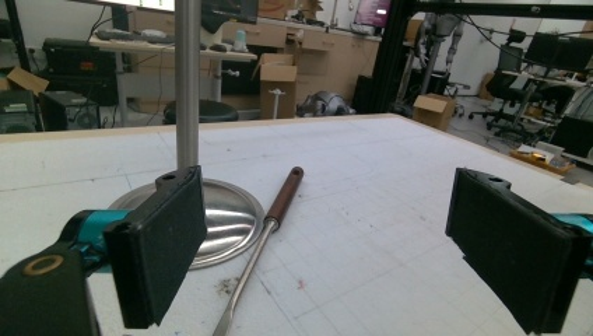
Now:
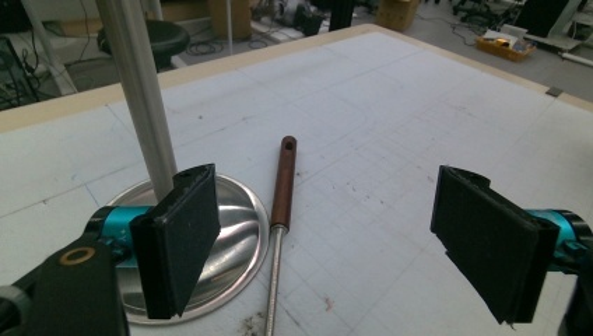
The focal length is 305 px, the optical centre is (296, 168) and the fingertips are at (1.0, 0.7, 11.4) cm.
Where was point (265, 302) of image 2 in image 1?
[243, 271]
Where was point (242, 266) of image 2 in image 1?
[232, 243]
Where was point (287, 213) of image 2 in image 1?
[281, 213]
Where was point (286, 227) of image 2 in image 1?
[277, 222]
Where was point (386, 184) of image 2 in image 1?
[379, 214]
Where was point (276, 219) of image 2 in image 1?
[270, 214]
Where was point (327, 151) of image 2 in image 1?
[330, 186]
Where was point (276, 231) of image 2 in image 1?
[268, 223]
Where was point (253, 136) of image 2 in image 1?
[268, 166]
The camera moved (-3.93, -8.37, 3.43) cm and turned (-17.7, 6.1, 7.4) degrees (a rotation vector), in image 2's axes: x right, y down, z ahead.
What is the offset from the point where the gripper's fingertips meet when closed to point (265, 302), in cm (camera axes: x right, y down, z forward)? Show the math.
In image 1: (243, 271)
Lens distortion: small
Without the rotation = (243, 271) rotated by (17.7, -6.1, -7.4) degrees = (220, 182)
Parallax in y = 182 - 302 = -120 px
Pixels from centre = 182 - 168 = 14 px
Depth = (focal length * move down - pixels from centre * move ahead) / parallax = (305 * (-8.37) - 14 * 3.43) / (-120) = (-2552.85 - 48.02) / (-120) = -2600.87 / (-120) = 21.7 cm
Right of the camera = (x - centre x) * depth / focal length = (265 - 296) * 21.7 / 305 = -2.2 cm
Down from the camera = (y - centre y) * depth / focal length = (302 - 168) * 21.7 / 305 = 9.5 cm
Offset = (right, down, depth) - fingertips = (-2.2, 9.5, 21.7) - (1.0, 0.7, 11.4) = (-3.2, 8.8, 10.3) cm
If I closed now, would that point be between the fingertips? no
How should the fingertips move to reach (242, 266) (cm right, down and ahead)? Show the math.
In image 1: (232, 243)
Lens distortion: small
Without the rotation = (232, 243) rotated by (17.7, -6.1, -7.4) degrees = (204, 158)
Parallax in y = 158 - 266 = -108 px
Pixels from centre = 158 - 168 = -10 px
Depth = (focal length * move down - pixels from centre * move ahead) / parallax = (305 * (-8.37) - (-10) * 3.43) / (-108) = (-2552.85 - (-34.3)) / (-108) = -2518.55 / (-108) = 23.3 cm
Right of the camera = (x - centre x) * depth / focal length = (242 - 296) * 23.3 / 305 = -4.1 cm
Down from the camera = (y - centre y) * depth / focal length = (266 - 168) * 23.3 / 305 = 7.5 cm
Offset = (right, down, depth) - fingertips = (-4.1, 7.5, 23.3) - (1.0, 0.7, 11.4) = (-5.1, 6.8, 11.9) cm
If I closed now, would that point be between the fingertips? no
